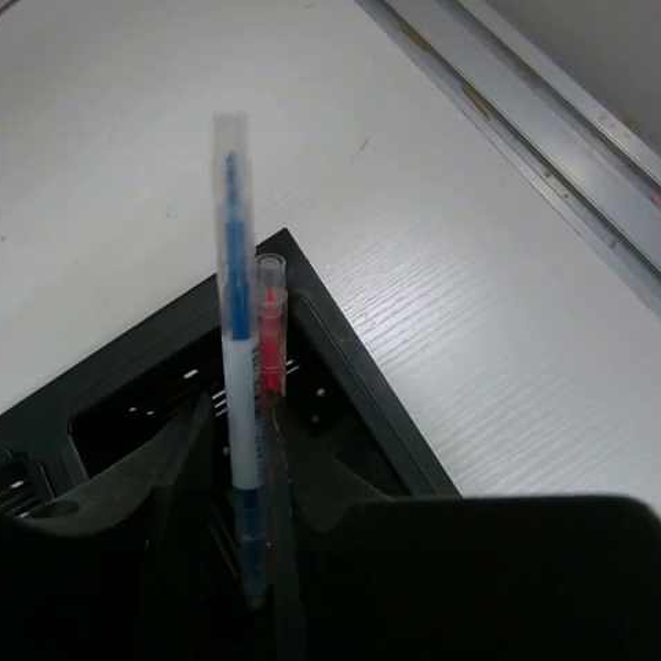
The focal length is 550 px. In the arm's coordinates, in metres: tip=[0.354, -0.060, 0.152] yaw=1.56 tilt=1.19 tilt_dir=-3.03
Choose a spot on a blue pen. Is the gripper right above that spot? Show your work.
Blue pen: at (247, 420)
Spot straight below the gripper: (238, 404)
Offset right in the picture ~ 0.003 m
Offset up in the picture ~ -0.005 m
Picture right, in the arm's axes = (cos(yaw), sin(yaw)) = (cos(1.56), sin(1.56)) = (0.011, 1.000)
Picture up, in the arm's axes = (-sin(yaw), cos(yaw)) = (-1.000, 0.011)
Move = offset right * picture right + offset up * picture up = 0.003 * (0.011, 1.000) + (-0.005) * (-1.000, 0.011) = (0.005, 0.003) m
Target = tip + move = (0.354, -0.060) + (0.005, 0.003) = (0.359, -0.057) m
Distance to move = sqrt(0.005**2 + 0.003**2) = 0.006 m
Lined up (within 0.02 m)? 0.006 < 0.02, so yes
